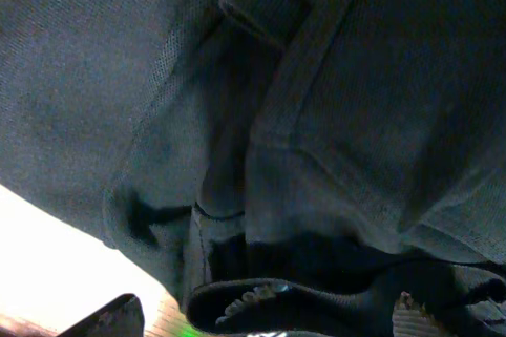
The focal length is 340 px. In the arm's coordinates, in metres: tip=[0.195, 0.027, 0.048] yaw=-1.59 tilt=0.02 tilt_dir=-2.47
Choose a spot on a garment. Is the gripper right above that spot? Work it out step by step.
Garment: pixel (335, 150)
Spot straight below the gripper: (265, 233)
Error right in the picture ≈ 0.022 m
Error up in the picture ≈ 0.035 m
Picture right, in the arm's axes = (cos(yaw), sin(yaw)) = (cos(-1.59), sin(-1.59)) = (-0.019, -1.000)
Picture up, in the arm's axes = (-sin(yaw), cos(yaw)) = (1.000, -0.019)
Move = error right · picture right + error up · picture up = 0.022 · (-0.019, -1.000) + 0.035 · (1.000, -0.019) = (0.035, -0.023) m
Goal = tip + move = (0.195, 0.027) + (0.035, -0.023) = (0.230, 0.004) m
Distance to move = √(0.035² + (-0.023)²) = 0.042 m
Lined up (within 0.02 m)? 0.042 ≥ 0.02, so no
